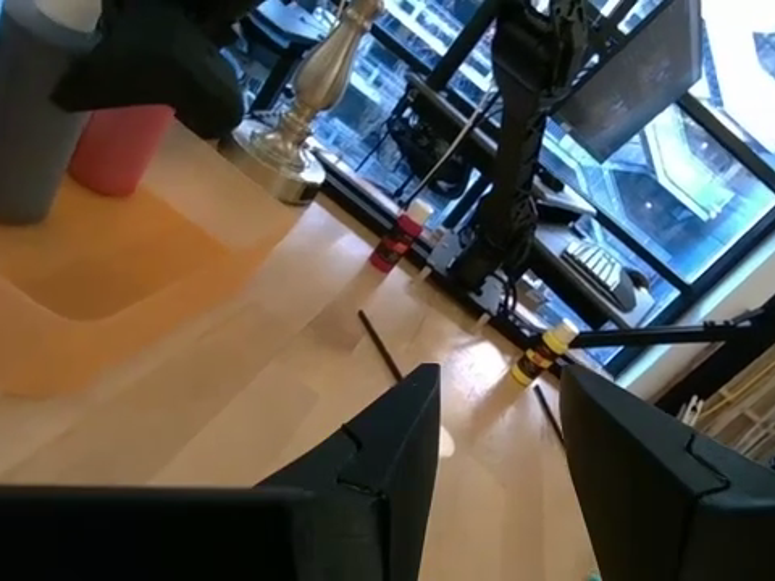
Relative to the jaws, the side-to-side position of the orange tray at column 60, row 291 is 258 millimeters to the left.
Looking down the gripper's axis, the fingertips are behind the orange tray by 212 millimeters.
